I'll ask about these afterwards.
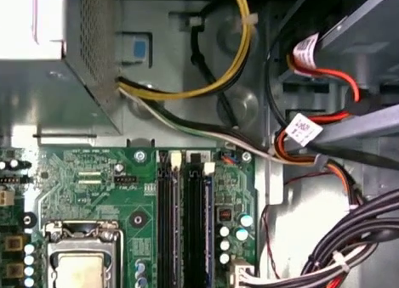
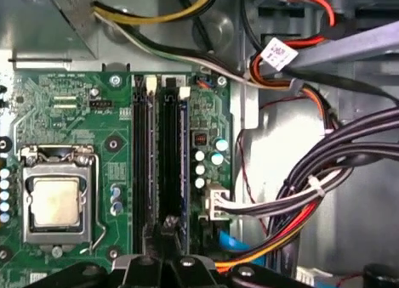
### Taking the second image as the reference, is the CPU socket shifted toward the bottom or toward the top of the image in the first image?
Toward the bottom

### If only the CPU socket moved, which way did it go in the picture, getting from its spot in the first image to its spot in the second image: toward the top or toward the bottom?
Toward the top

